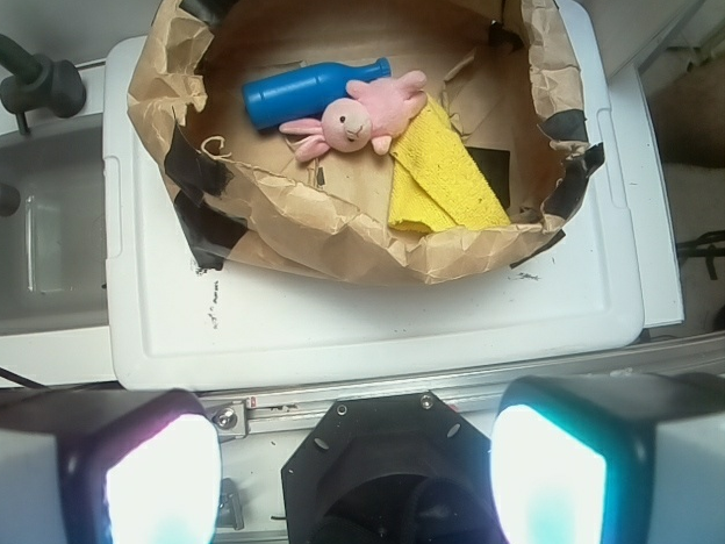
### Where along the depth axis is the spot at (162, 206), counting from the camera?
The depth is 283 millimetres.

### Distance of the yellow cloth from the lens?
260 millimetres, roughly.

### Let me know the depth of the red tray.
I don't see the red tray anywhere in the frame.

